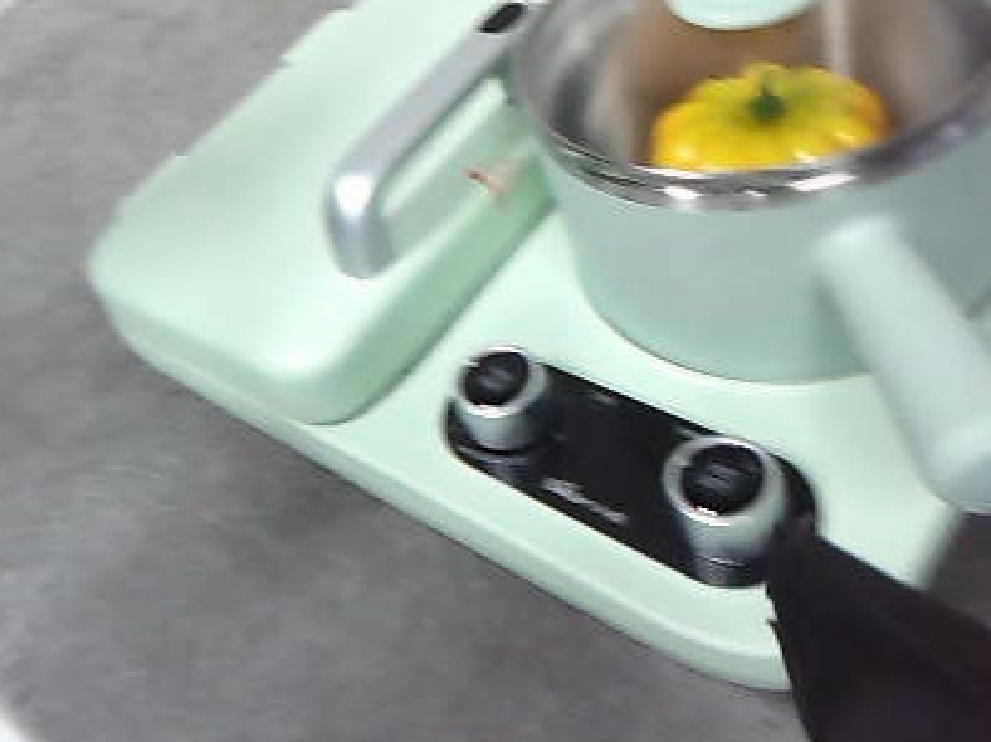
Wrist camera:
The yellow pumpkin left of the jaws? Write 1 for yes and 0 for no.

0

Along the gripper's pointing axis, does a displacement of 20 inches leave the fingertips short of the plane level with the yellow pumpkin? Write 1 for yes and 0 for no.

0

